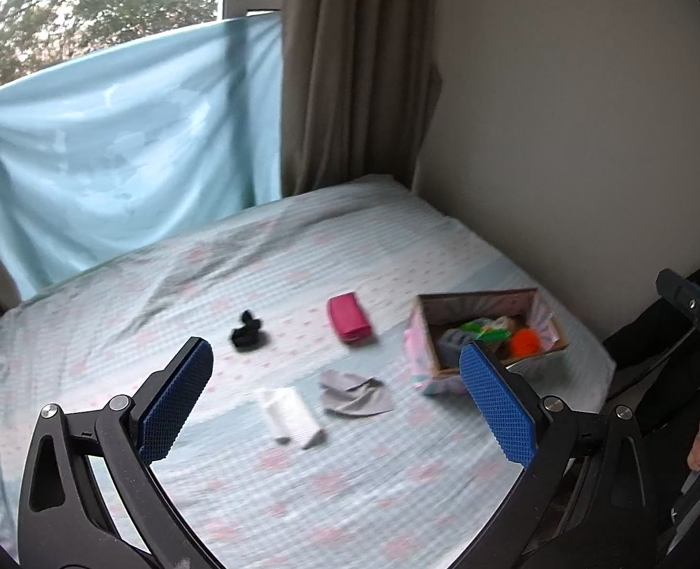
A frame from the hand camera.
what depth is point <289, 85> at
Give it in mm. Roughly is fine. 705 mm
Locate a pink pouch and estimate the distance from the camera (mm). <350, 319>, 588 mm
Locate the white folded cloth with one point. <290, 414>
Where in the image do you see a crumpled grey cloth, and how far from the camera (in mm)? <355, 394>, 512 mm
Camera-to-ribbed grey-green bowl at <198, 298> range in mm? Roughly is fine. not found
Is point <307, 136> out past 1700 mm from the camera? Return a boolean. false
Find a pale blue sheet. Give the pixel, then the depth in mm. <112, 165>, 640 mm
